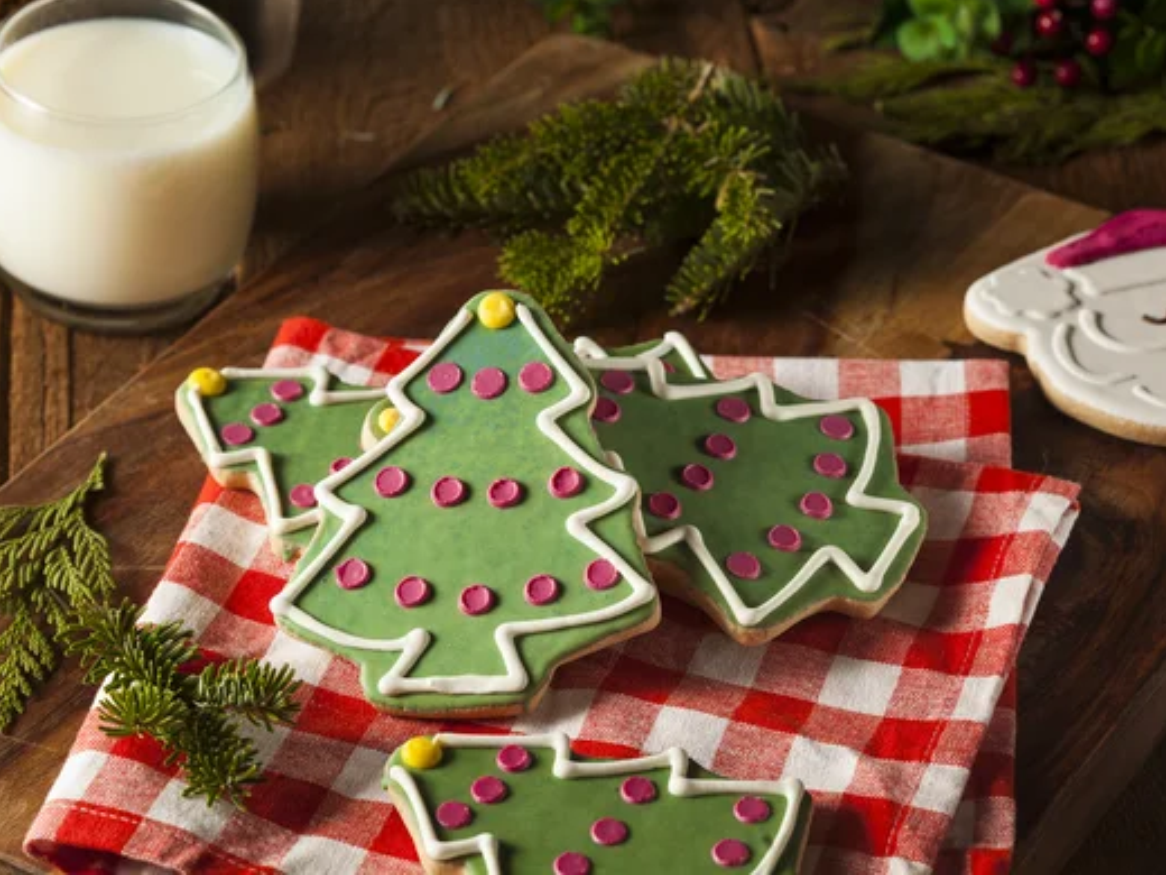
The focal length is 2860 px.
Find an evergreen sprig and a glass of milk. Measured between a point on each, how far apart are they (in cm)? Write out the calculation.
Evergreen sprig: at (637, 187), depth ≈ 83.4 cm
Glass of milk: at (113, 158), depth ≈ 78.2 cm
Difference in the image plane ≈ 14.5 cm
Depth difference = 83.4 − 78.2 = 5.2 cm
Distance = √(difference in the image plane² + depth difference²) = √(14.5² + 5.2²) = 15.4 cm
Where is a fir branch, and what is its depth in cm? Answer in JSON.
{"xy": [28, 588], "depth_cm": 73.1}
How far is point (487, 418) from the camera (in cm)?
71.0
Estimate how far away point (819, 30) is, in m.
0.99
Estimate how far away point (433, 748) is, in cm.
66.2
